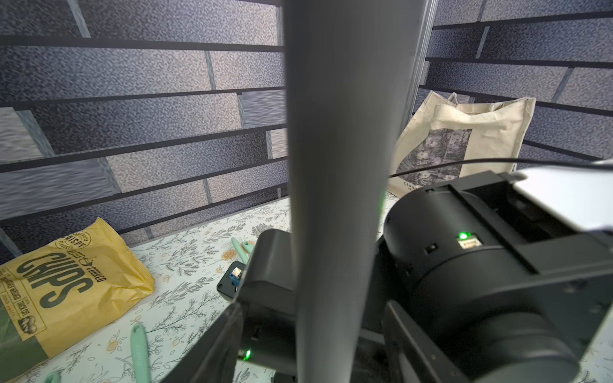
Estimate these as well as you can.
[request] sideways offset the chips bag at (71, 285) vs gripper
A. left 0.363 m
B. right 0.363 m
[reply] A
[request] what's the in-plane offset to the mint-green handle at (137, 335) from the tool tip's line
A. left 0.265 m and down 0.248 m
B. right 0.265 m and down 0.248 m
C. left 0.265 m and up 0.248 m
D. right 0.265 m and up 0.248 m
[reply] A
[request] The mint-green handle at (137, 335) is how far from the camera?
A. 0.330 m
B. 0.688 m
[reply] A
[request] How far ahead along the tool axis is the chips bag from the TCP?
A. 0.169 m
B. 0.333 m
[reply] A
